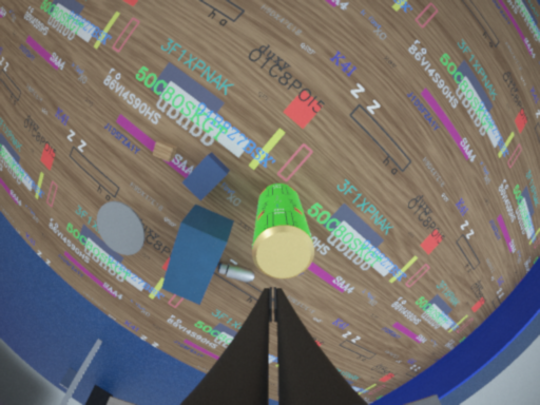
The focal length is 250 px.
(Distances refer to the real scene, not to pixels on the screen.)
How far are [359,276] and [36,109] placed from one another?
61.9 centimetres

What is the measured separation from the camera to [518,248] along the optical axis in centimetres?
36.7

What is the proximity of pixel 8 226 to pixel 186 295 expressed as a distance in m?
1.906

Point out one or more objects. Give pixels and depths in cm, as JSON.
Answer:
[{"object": "can", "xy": [282, 234], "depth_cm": 19.7}, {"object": "block", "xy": [206, 176], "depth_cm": 29.5}, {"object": "plug", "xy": [236, 271], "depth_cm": 34.6}, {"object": "coaster", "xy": [120, 228], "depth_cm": 34.2}]

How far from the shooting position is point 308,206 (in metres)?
0.332

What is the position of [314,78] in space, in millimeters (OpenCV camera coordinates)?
(54, -151, 276)

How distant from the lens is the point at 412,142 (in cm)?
30.0

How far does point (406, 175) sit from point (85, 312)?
1.939 metres

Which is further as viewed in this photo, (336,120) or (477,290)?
(477,290)

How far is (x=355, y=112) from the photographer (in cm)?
28.9

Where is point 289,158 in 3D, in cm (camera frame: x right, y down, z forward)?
(2.4, -5.5, 31.1)

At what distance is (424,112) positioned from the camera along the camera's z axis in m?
0.285

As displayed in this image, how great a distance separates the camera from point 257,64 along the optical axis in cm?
27.1

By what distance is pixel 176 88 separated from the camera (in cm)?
27.9

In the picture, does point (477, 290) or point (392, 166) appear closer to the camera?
point (392, 166)

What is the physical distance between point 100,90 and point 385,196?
43.3cm

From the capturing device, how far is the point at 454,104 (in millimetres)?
278
